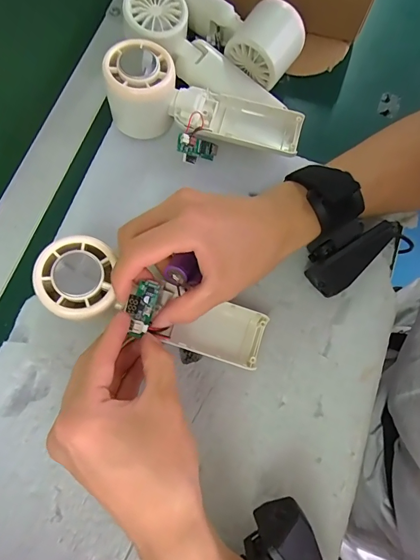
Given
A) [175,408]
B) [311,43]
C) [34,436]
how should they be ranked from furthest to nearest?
1. [311,43]
2. [34,436]
3. [175,408]

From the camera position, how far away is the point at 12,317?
0.295 m

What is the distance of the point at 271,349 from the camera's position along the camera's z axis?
0.288m

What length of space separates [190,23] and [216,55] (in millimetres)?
50

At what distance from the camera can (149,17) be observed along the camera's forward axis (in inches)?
12.24

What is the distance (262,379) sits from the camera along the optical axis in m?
0.283

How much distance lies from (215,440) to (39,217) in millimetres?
233

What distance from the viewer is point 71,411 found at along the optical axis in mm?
189

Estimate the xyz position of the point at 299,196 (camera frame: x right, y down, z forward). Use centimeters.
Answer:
(6.3, -5.9, 26.0)

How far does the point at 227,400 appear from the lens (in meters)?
0.280

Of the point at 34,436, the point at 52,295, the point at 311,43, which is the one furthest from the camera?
the point at 311,43

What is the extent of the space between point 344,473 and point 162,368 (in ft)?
0.525

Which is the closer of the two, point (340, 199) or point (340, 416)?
point (340, 199)

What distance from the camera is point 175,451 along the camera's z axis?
0.197m

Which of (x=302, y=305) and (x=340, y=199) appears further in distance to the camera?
(x=302, y=305)

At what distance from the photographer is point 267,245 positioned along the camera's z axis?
24.4 centimetres

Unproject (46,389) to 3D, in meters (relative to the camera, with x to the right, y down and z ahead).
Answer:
(-0.123, 0.083, 0.279)

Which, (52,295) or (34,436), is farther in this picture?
(34,436)

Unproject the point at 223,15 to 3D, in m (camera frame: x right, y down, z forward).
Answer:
(0.012, -0.233, 0.326)

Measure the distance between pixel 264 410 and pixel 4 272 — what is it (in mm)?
238

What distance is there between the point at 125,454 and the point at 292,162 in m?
0.259

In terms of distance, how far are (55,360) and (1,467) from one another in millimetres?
79

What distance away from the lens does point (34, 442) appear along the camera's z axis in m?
0.266
